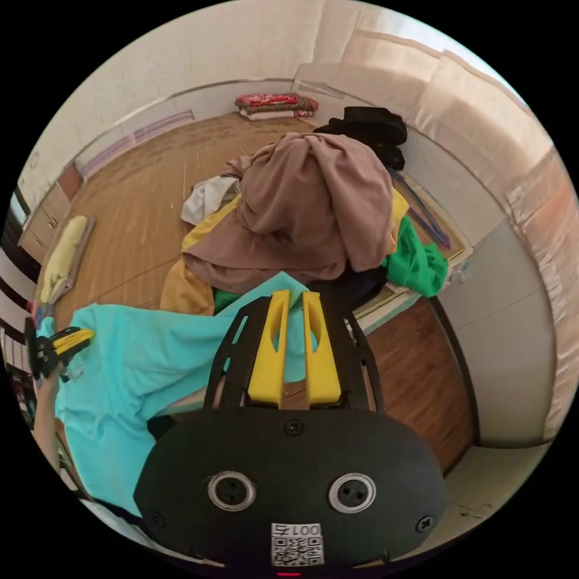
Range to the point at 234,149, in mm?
Close to 556mm.
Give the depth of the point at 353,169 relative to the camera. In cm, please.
14.6cm, roughly.
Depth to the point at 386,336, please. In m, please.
Its depth is about 0.818m.
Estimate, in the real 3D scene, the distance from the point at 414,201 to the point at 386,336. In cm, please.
Approximately 67.2cm.
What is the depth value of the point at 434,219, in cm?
Roughly 45.3cm from the viewpoint.
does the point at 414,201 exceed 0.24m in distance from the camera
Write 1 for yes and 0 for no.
1
